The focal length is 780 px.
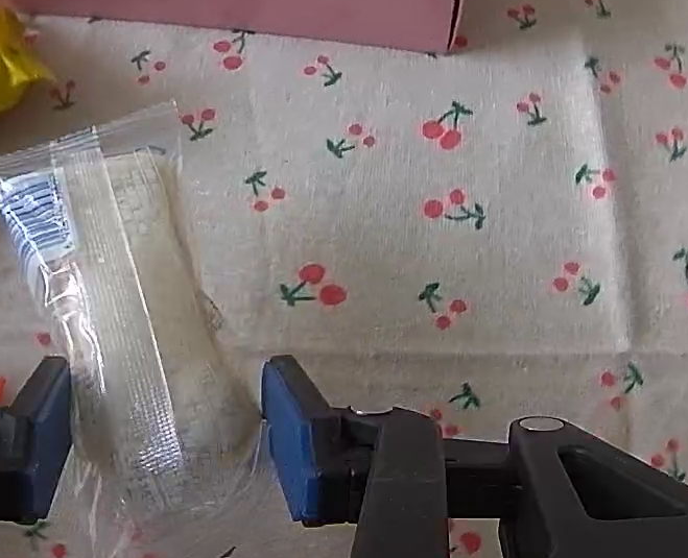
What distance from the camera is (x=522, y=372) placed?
0.199 metres

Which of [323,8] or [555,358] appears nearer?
[555,358]

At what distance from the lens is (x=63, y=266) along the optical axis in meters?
0.128

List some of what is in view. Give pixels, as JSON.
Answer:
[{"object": "clear-wrapped packet", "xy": [136, 292]}]

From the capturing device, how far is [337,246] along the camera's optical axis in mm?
216

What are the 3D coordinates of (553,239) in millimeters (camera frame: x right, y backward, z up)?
(60, -215, 10)

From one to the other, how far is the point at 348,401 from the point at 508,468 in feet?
0.349

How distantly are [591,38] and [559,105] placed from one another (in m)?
0.033

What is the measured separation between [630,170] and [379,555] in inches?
7.25

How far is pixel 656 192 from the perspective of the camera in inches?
8.68

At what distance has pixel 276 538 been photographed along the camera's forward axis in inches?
6.35

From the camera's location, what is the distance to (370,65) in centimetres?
24.4

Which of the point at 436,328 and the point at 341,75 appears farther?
the point at 341,75

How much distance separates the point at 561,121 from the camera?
0.763ft

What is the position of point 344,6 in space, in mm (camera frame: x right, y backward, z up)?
(2, -232, 84)

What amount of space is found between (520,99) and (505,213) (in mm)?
42

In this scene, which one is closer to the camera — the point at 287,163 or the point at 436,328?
the point at 436,328

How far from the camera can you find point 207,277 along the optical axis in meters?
0.212
